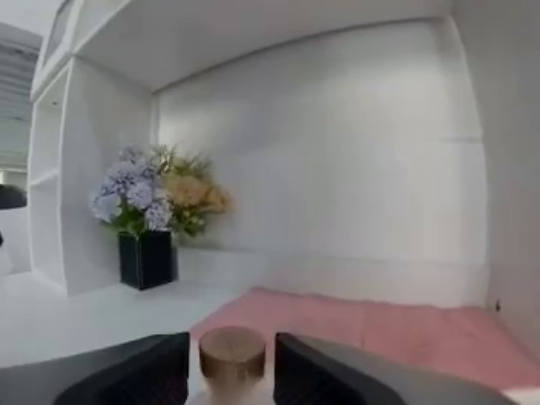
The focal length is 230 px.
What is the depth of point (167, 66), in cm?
44.9
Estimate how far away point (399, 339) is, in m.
0.209
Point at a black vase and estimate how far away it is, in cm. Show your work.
Position in the image: (149, 267)
Opposite edges: (119, 263), (174, 258)
Size in the image = √((174 − 119)² + (263 − 258)²) = 55 px
Actual size ≈ 11.8 cm
Depth = focal length × actual size / size in the image = 230 × 11.8 / 55 = 49.3 cm
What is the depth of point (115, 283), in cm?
46.9
